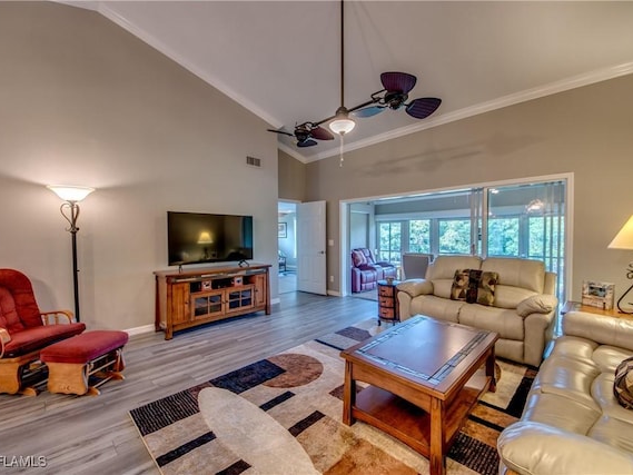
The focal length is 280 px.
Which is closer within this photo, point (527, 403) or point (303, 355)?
point (527, 403)

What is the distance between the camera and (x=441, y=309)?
3.37 m

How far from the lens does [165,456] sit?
1804mm

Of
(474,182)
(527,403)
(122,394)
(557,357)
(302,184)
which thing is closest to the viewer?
(527,403)

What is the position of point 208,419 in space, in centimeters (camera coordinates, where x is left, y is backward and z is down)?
(80, -214, 136)

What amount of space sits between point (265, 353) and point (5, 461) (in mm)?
1988

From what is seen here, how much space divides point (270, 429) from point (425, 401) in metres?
1.10

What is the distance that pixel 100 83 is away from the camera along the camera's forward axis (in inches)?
146

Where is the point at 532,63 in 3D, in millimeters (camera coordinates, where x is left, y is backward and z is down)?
(-2489, -3182, -1996)

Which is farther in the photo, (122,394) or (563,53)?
(563,53)

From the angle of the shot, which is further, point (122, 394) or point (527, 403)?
point (122, 394)

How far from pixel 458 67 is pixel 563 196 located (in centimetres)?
214

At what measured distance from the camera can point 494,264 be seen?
354cm

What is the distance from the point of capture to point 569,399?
1487 millimetres

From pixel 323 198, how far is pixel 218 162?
2454 millimetres

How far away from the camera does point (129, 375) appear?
9.34 feet

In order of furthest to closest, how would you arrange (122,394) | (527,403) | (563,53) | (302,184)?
(302,184), (563,53), (122,394), (527,403)

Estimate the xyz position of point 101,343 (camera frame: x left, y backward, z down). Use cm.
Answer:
(190, -259, 94)

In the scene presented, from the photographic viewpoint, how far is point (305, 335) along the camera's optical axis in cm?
382

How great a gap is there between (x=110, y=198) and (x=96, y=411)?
8.46ft

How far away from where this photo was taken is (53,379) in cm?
249

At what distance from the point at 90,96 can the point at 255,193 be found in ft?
8.27

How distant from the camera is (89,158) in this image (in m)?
3.65
